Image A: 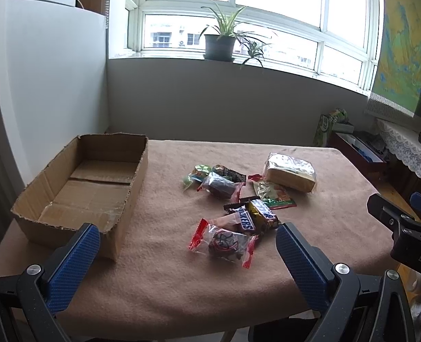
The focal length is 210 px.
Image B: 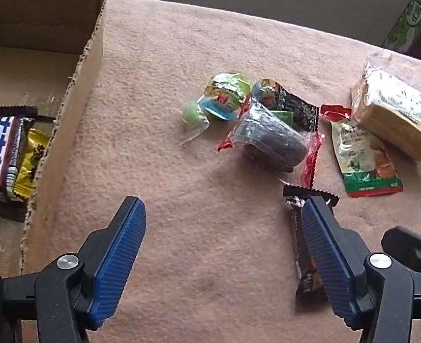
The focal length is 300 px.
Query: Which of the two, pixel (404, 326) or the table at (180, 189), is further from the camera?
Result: table at (180, 189)
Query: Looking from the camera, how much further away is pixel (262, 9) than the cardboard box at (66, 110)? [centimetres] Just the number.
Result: 61.8
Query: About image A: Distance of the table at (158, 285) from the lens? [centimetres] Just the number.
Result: 21.9
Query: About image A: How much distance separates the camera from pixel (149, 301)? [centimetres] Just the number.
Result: 20.0
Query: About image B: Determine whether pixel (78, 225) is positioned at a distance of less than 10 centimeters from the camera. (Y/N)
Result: N
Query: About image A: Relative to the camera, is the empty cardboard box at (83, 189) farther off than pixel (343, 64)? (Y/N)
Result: N
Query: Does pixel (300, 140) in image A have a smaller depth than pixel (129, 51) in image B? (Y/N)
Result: N
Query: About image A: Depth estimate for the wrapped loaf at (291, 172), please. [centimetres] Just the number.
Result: 40.5
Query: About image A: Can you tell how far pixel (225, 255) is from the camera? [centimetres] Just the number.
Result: 25.8
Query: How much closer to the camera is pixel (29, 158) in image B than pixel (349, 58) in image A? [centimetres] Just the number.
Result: 143.5
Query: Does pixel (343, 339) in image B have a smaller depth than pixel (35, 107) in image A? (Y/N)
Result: Y
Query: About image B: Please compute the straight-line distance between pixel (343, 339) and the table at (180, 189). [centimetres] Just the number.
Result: 15.3
